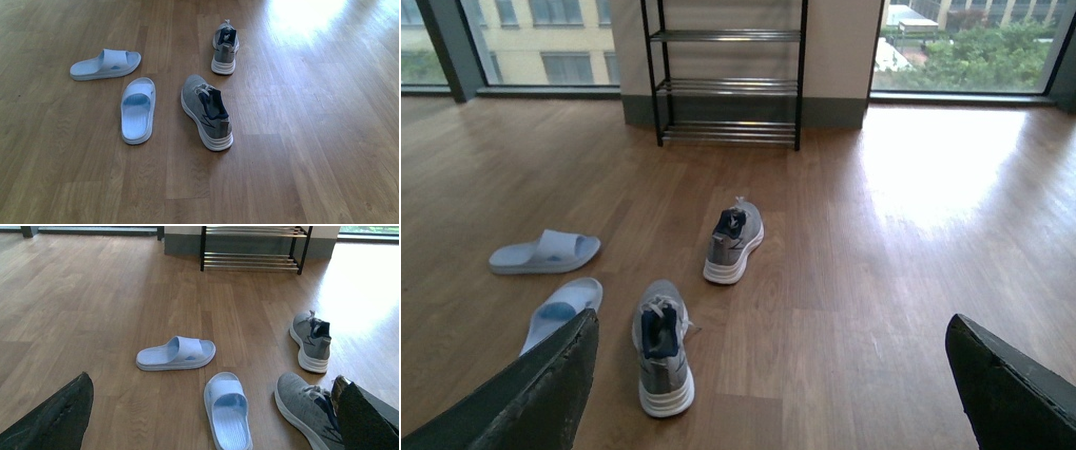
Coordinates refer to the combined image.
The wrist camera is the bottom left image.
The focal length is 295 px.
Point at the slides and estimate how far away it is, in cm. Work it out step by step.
Position in the image: (228, 414)
Edge pixels: (210, 421), (248, 412)
Apparent span = sqrt((248 - 210)**2 + (421 - 412)**2) = 39 px
Real span ~ 9.0 cm
Depth = focal length * real span / apparent span = 295 * 9.0 / 39 = 68.1 cm
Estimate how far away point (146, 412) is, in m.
0.708
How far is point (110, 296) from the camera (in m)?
1.202
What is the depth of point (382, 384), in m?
0.793
